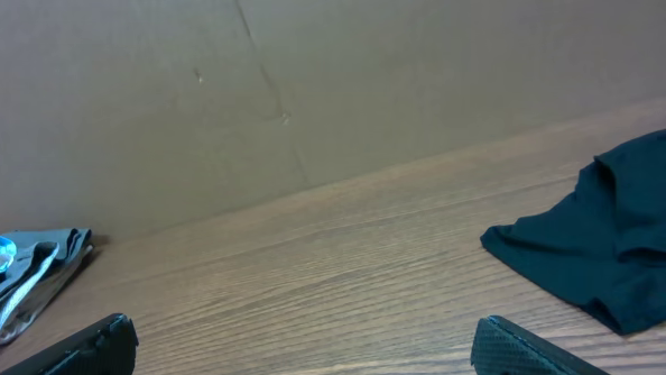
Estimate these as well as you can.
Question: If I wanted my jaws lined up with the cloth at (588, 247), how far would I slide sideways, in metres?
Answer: right by 0.245 meters

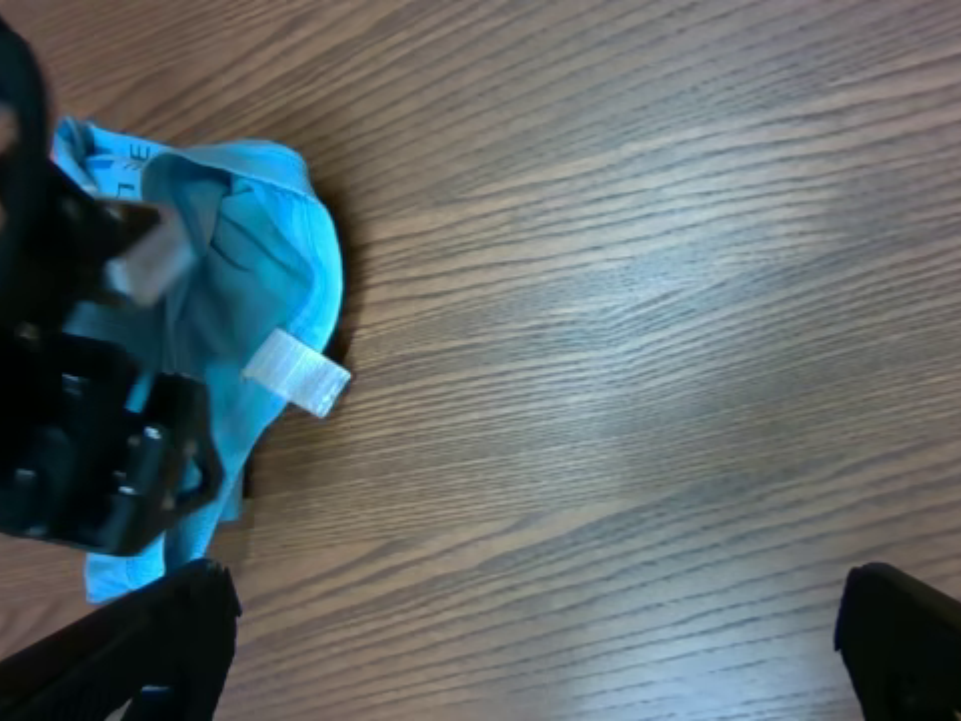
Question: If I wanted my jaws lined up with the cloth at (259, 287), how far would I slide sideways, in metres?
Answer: left by 0.151 meters

